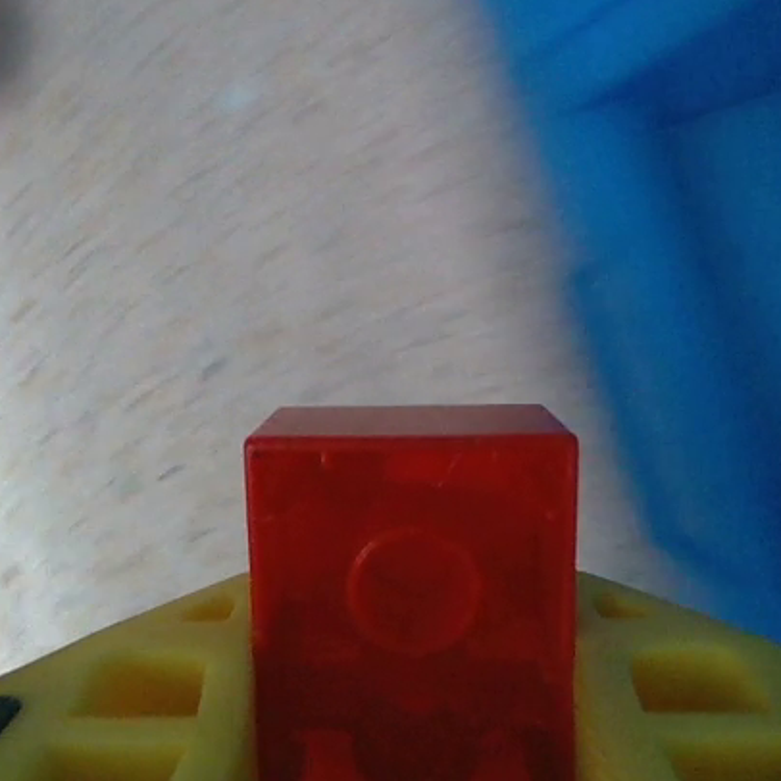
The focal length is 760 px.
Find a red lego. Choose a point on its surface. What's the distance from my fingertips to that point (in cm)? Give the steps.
Where the fingertips would meet: at (416, 614), depth ≈ 9.3 cm
Red lego: at (412, 529), depth ≈ 6.8 cm
Ahead = object depth - fingertip depth = 6.8 - 9.3 = -2.5 cm
Right of the fingertips ≈ -0.1 cm
Down from the fingertips ≈ -1.7 cm
Total distance = sqrt(ahead^2 + right^2 + down^2) = sqrt((-2.5)^2 + (-0.1)^2 + (-1.7)^2) = 3.0 cm
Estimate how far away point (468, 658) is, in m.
0.069
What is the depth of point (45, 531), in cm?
19.3
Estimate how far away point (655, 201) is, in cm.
15.3
